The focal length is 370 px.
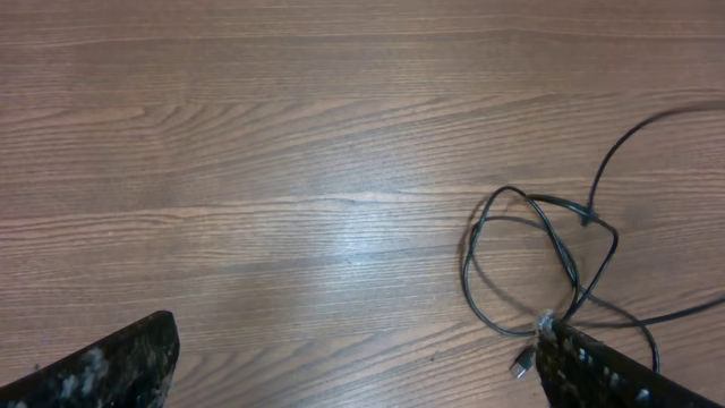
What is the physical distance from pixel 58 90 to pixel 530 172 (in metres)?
0.582

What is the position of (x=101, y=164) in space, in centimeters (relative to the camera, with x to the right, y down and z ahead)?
(-29.5, -4.5, 41.1)

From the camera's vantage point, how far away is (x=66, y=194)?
400mm

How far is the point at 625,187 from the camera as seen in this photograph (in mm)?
498

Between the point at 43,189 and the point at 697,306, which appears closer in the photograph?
the point at 43,189

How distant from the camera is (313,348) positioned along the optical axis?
40.5 cm

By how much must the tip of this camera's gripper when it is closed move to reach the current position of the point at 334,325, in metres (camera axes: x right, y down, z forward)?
(-0.032, 0.102, 0.317)

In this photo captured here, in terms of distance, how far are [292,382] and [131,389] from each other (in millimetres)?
351

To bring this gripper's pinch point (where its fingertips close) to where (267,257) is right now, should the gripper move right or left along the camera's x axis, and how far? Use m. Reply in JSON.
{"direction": "left", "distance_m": 0.107}

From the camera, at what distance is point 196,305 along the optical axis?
0.397m

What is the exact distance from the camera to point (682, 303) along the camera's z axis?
476 millimetres

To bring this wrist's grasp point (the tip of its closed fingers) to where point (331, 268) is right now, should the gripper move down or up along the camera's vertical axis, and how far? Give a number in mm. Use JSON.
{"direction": "down", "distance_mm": 39}

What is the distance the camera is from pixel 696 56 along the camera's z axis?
1.835ft

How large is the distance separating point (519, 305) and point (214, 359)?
35.5 cm

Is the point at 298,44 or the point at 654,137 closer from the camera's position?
the point at 298,44

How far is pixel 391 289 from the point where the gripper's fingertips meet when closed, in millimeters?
341

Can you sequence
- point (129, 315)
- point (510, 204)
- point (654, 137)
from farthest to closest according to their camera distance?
point (654, 137) > point (510, 204) > point (129, 315)

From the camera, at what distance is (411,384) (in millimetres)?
411

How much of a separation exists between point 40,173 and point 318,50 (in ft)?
1.143

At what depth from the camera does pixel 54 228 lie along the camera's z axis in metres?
0.392

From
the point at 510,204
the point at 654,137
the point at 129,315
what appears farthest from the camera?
the point at 654,137

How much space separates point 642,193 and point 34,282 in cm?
74.2

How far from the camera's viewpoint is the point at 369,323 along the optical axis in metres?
0.418

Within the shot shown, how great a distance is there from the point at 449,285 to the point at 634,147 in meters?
0.338

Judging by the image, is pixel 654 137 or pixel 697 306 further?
pixel 654 137

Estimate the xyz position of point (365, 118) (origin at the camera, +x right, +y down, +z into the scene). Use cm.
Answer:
(0.2, -10.9, 46.5)

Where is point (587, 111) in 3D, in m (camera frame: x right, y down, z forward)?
(0.314, -0.130, 0.513)
